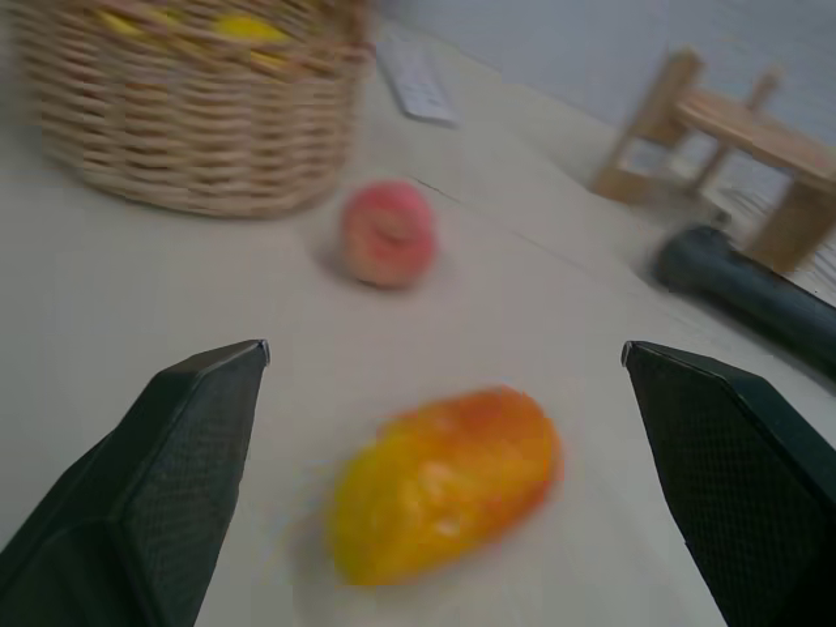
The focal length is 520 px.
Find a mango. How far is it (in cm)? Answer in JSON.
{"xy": [444, 486], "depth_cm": 17.9}
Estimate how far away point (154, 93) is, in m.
0.251
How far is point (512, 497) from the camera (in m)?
0.191
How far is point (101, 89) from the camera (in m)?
0.252
